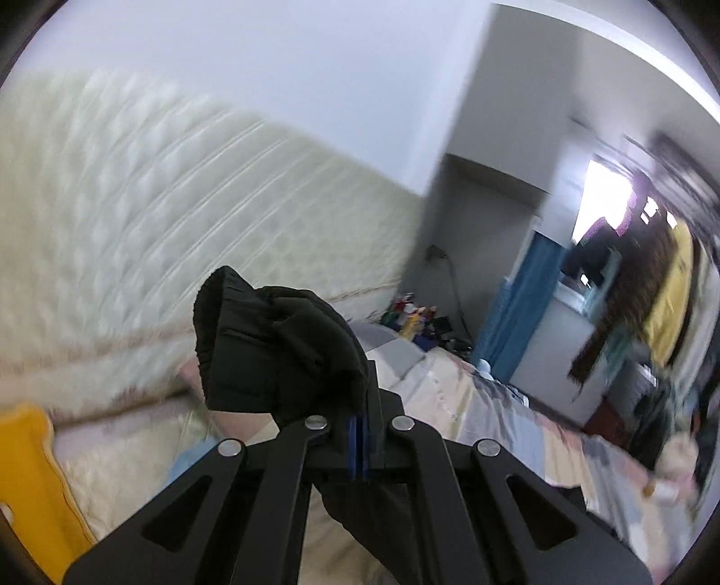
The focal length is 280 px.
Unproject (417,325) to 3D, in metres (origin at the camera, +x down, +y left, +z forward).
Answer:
(0.124, -0.265, 1.177)

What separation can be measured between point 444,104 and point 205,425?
51.70 inches

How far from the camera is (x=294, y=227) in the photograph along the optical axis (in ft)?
1.656

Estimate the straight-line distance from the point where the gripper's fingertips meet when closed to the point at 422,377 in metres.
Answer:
0.567

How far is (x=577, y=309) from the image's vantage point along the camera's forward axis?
5.342ft

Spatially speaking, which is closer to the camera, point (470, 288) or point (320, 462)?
point (320, 462)

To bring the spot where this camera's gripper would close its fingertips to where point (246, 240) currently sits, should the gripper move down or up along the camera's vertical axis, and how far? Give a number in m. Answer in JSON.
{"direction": "up", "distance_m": 0.128}

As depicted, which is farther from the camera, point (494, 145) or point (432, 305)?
point (432, 305)

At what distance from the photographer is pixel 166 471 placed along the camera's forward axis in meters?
0.282

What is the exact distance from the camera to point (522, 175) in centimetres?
82.0

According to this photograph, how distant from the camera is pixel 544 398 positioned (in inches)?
72.44

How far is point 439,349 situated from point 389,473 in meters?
0.942

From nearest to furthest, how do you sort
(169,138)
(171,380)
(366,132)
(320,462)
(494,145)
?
(320,462)
(169,138)
(171,380)
(366,132)
(494,145)

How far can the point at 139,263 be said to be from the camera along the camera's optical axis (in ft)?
0.944

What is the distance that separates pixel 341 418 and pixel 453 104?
123.2 cm

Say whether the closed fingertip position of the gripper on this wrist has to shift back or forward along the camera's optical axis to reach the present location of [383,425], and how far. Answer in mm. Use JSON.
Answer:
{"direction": "back", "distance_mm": 49}

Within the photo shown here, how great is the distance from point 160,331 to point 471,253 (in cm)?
131.2

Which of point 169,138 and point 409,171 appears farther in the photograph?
point 409,171

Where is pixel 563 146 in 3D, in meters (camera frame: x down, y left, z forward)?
(-0.568, -0.784, 0.711)

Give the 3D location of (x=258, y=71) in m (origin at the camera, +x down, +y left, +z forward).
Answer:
(-0.415, 0.180, 0.361)

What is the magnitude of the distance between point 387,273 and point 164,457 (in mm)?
823

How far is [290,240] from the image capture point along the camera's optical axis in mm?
510

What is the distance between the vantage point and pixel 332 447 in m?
0.074

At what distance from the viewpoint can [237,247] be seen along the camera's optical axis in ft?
1.376

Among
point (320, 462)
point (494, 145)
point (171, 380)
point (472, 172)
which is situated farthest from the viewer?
point (472, 172)

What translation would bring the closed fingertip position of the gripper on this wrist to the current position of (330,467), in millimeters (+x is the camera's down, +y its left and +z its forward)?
(13, 7, -64)

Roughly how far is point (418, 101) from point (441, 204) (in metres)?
0.496
